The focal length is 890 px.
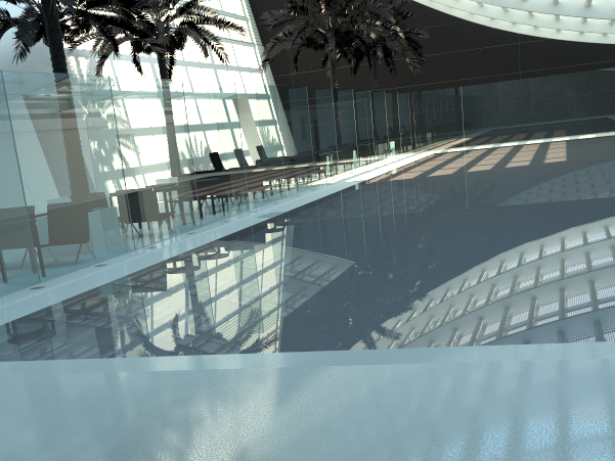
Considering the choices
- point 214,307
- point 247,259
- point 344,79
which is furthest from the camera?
point 344,79

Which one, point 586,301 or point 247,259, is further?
point 247,259

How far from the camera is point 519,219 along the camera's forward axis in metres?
13.3

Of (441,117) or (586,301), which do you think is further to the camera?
(441,117)

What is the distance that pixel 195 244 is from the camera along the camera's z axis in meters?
14.5

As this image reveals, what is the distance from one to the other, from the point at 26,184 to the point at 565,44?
3441 cm

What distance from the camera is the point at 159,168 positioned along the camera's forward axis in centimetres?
1544

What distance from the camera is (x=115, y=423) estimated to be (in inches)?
200

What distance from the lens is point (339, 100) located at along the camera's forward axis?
93.3ft

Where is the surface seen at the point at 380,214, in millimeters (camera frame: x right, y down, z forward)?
(1292, -267, 16291)

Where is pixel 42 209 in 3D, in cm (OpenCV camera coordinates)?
(-348, -28, 1183)

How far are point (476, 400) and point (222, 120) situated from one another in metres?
14.3

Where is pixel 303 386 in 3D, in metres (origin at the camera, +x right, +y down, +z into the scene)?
(-0.02, 0.97, 5.47)

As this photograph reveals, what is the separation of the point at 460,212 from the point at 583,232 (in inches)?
158

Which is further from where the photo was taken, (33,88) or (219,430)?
(33,88)

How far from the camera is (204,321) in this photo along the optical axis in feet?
26.6

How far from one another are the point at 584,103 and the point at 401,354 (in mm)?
36631

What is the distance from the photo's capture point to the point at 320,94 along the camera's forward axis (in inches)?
1036

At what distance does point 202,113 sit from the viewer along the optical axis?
57.5 ft

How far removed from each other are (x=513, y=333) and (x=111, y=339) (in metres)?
3.45

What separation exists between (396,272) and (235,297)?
5.90ft

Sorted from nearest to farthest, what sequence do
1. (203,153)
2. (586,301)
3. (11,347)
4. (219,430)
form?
(219,430) < (586,301) < (11,347) < (203,153)

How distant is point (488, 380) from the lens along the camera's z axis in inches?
205
